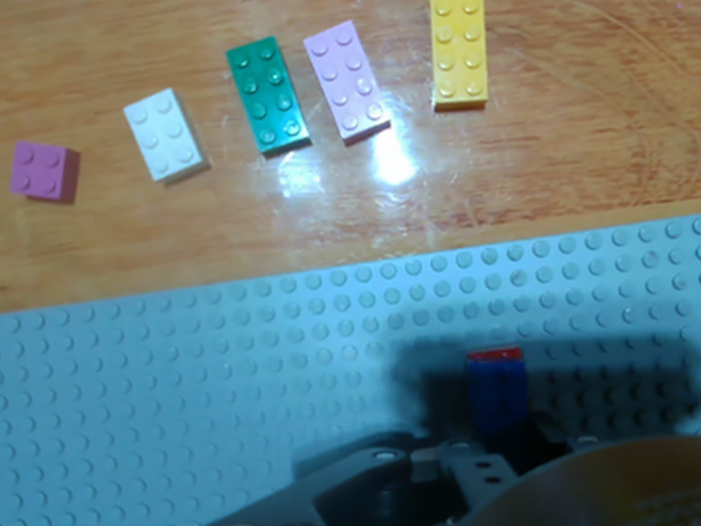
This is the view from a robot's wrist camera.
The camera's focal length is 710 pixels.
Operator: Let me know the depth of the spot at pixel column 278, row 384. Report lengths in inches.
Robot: 8.8 inches
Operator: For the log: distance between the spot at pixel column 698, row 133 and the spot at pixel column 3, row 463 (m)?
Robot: 0.242 meters
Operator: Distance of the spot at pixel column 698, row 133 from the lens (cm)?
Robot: 22.0 centimeters
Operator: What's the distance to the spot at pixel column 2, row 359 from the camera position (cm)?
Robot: 23.1 centimeters
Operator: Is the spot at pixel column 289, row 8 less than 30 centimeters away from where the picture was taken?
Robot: yes
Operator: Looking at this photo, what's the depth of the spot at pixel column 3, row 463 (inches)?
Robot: 9.1 inches
